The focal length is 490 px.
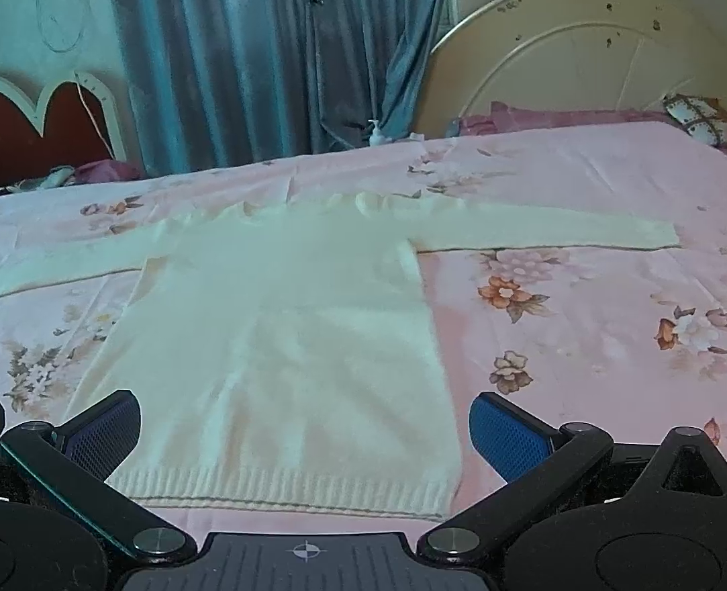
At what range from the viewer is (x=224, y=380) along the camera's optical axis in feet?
1.486

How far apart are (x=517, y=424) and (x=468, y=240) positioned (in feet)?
1.821

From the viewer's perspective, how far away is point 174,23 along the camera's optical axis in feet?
5.345

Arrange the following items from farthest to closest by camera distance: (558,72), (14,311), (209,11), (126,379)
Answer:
(558,72), (209,11), (14,311), (126,379)

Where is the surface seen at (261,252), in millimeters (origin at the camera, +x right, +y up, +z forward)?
(-137, 57, 664)

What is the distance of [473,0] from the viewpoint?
1.725m

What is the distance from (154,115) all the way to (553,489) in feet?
6.885

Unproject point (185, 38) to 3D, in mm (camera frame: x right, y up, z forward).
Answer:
(-671, 1001, 1678)

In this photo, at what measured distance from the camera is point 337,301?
1.816 ft

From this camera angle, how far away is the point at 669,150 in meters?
0.860

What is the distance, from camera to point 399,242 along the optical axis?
656mm

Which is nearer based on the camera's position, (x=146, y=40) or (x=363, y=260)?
(x=363, y=260)

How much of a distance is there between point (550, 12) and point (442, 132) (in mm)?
722

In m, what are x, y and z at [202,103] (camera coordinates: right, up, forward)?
(-0.632, 0.768, 1.829)

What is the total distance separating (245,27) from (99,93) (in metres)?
0.686

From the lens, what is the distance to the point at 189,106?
181.0 cm

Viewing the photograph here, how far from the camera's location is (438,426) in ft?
1.287

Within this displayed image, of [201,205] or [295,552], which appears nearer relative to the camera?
[295,552]

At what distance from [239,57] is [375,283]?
156.6cm

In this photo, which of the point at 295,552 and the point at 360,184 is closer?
the point at 295,552

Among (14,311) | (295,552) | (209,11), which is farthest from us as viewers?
(209,11)

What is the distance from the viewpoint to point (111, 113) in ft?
5.953

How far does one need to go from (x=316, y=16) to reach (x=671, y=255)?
5.272ft
